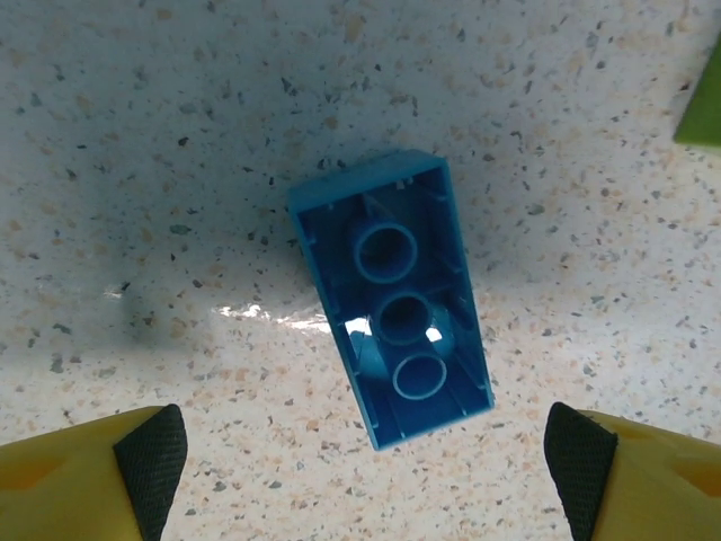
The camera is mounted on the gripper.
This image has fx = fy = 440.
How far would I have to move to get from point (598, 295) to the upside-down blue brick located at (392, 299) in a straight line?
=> approx. 2.9 inches
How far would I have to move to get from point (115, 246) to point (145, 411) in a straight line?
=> approx. 1.6 inches
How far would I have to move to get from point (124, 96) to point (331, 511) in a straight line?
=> approx. 5.2 inches
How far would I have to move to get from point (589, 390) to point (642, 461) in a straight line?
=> approx. 3.4 inches
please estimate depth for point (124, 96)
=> approx. 3.6 inches
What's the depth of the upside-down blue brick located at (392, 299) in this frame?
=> approx. 3.7 inches
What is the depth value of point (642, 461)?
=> approx. 2.6 inches
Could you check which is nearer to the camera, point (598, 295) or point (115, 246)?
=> point (115, 246)
